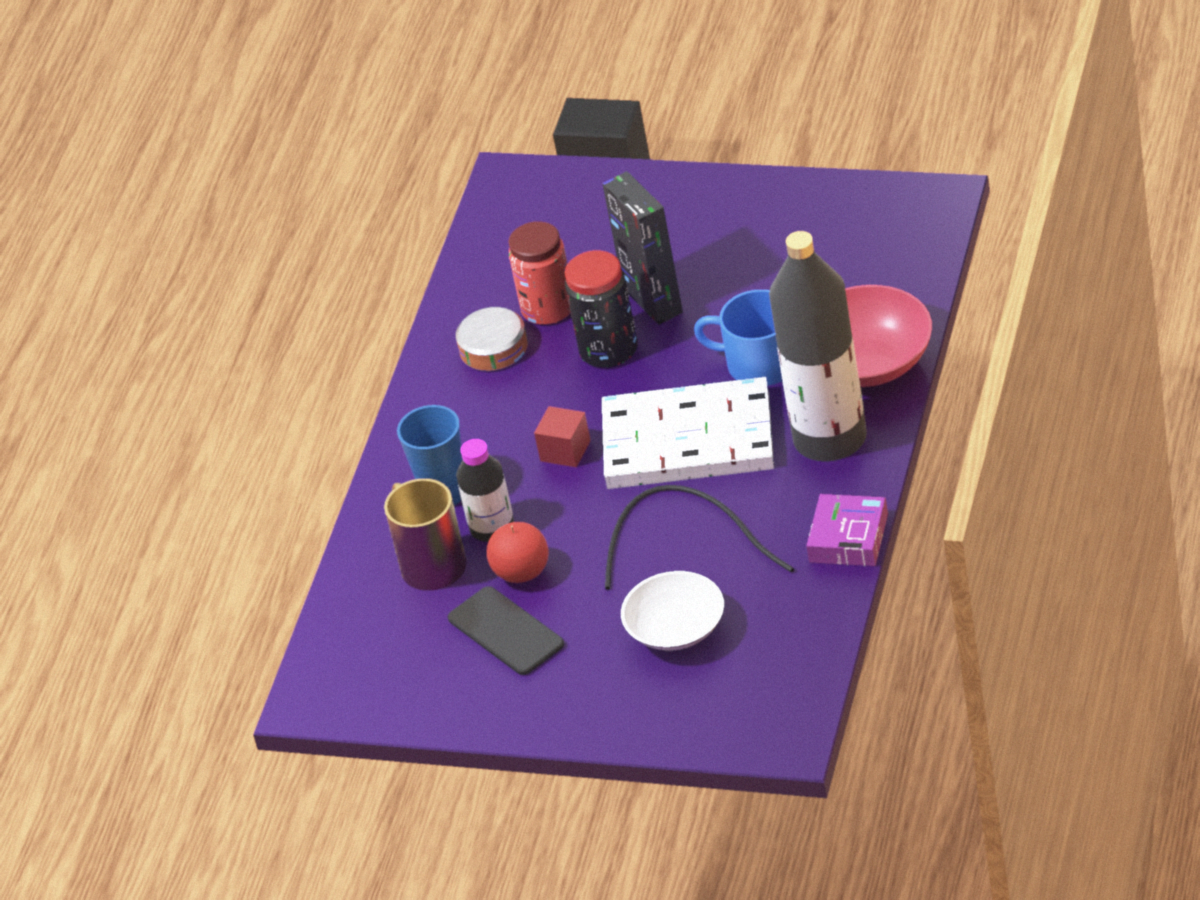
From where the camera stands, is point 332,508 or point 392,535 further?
point 332,508

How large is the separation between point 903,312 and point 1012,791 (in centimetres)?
71.9

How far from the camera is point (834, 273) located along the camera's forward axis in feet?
16.973

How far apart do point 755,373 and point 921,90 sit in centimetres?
182.3

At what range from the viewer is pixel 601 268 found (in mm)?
5415

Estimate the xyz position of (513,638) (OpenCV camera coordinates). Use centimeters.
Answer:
(-9.9, 21.6, 517.0)

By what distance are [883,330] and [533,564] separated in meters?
0.559

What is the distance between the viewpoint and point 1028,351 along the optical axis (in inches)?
193.14

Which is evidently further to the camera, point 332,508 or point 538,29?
point 538,29

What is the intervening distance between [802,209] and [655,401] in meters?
0.393

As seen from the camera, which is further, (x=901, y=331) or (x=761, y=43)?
(x=761, y=43)

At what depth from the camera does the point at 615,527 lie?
5.279 meters

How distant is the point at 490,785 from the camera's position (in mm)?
6207

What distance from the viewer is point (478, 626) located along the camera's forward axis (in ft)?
17.035

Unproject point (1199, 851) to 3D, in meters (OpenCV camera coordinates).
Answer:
(0.790, 0.529, 5.936)

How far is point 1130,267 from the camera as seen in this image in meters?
5.537

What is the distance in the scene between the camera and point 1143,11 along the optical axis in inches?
283.45
